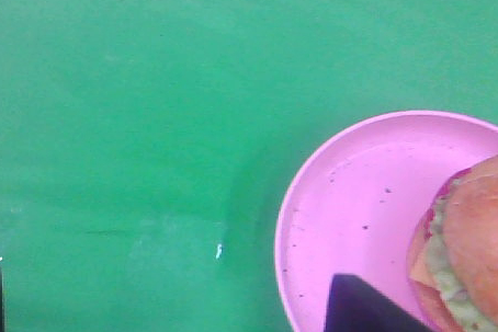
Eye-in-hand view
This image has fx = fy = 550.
Moving forward 90 millimetres along where it's aimed, does the hand stay short of the burger? True or false?
True
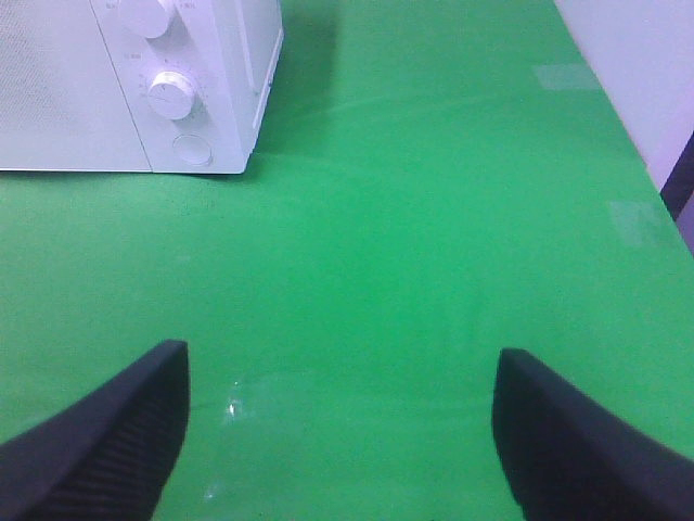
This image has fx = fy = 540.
Moving forward 820 millimetres along where it's aimed, does the hand stay short of the microwave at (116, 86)? True or false?
False
